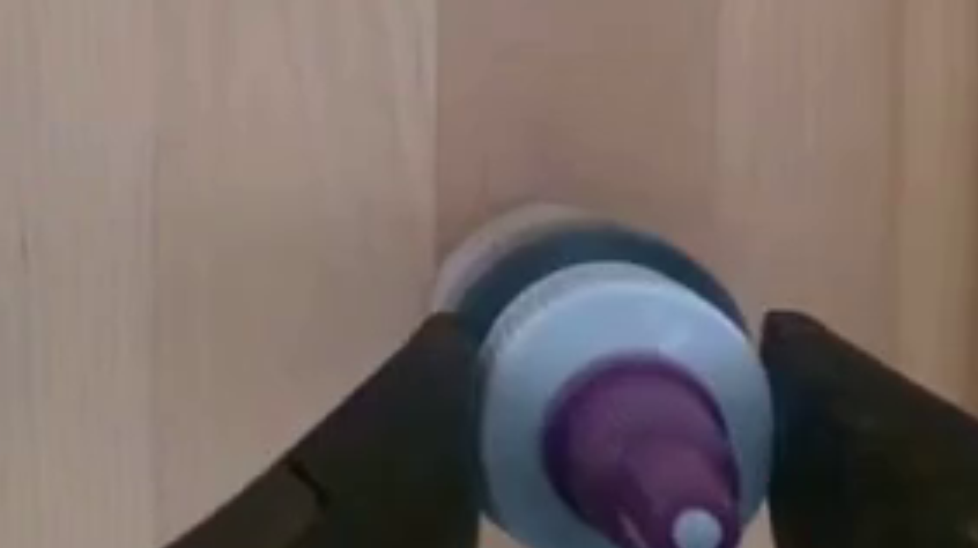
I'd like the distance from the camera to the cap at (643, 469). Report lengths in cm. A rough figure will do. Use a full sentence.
Looking through the camera, the cap at (643, 469) is about 8 centimeters away.
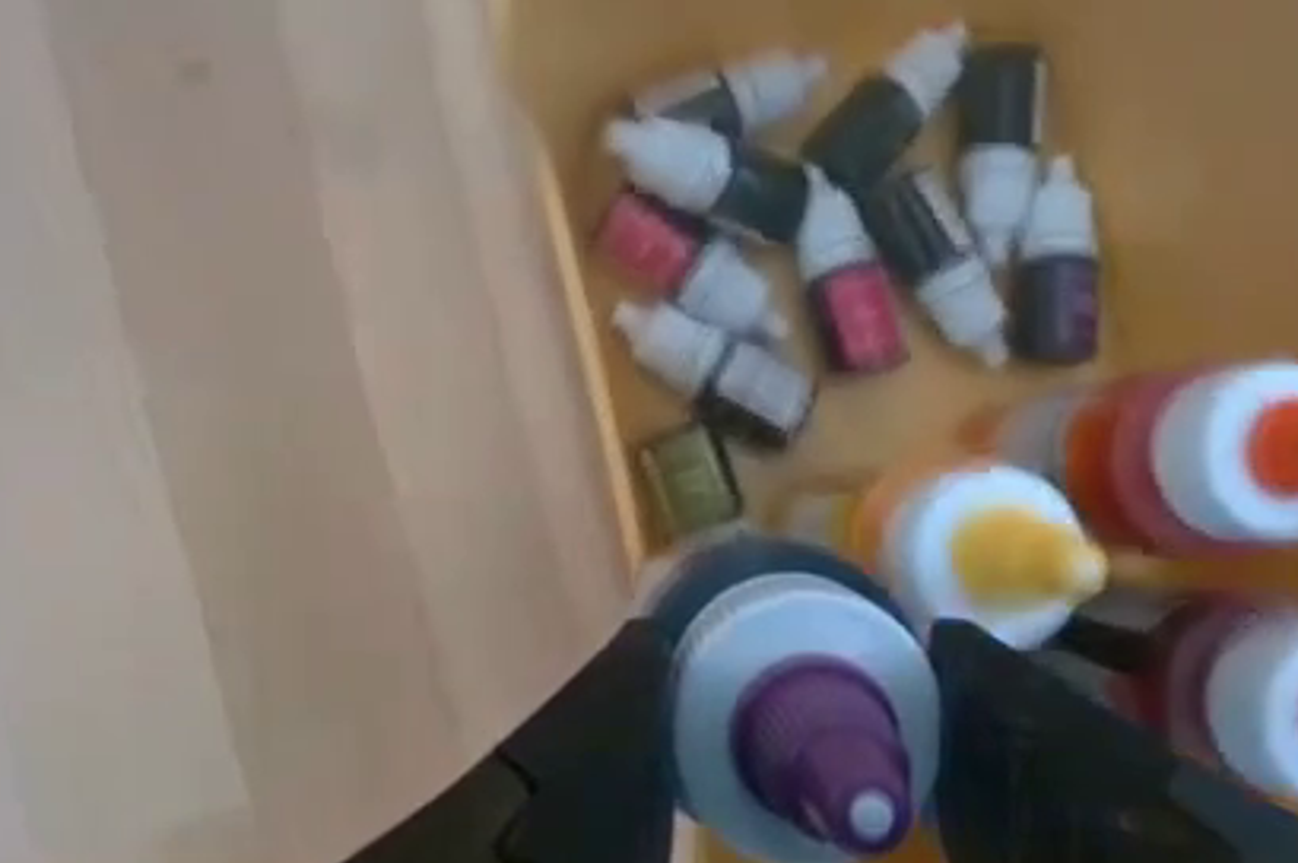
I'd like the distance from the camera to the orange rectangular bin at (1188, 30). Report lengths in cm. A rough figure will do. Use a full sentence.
Looking through the camera, the orange rectangular bin at (1188, 30) is about 21 centimeters away.
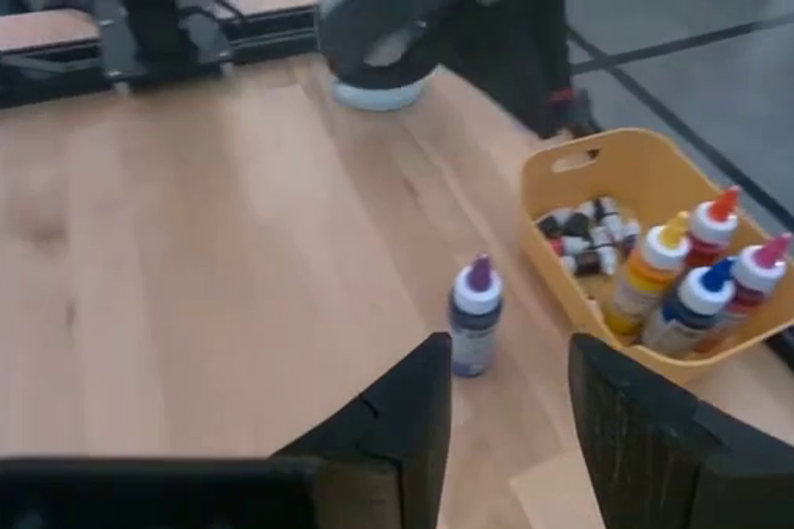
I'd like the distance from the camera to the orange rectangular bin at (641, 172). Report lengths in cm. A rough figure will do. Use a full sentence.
Looking through the camera, the orange rectangular bin at (641, 172) is about 45 centimeters away.
